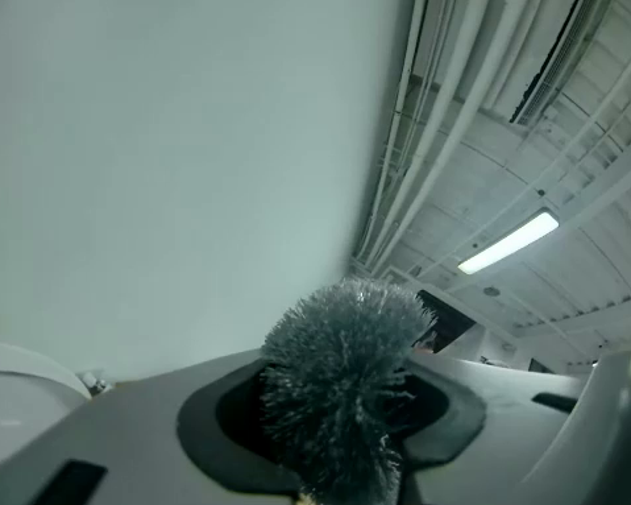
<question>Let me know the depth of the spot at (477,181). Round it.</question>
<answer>1.33 metres</answer>
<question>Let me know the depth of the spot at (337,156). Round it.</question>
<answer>0.95 metres</answer>
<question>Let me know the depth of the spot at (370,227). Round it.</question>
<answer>2.24 metres</answer>
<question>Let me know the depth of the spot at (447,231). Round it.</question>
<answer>1.98 metres</answer>
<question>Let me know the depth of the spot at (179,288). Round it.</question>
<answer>0.53 metres</answer>
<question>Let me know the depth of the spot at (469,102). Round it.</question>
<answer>0.73 metres</answer>
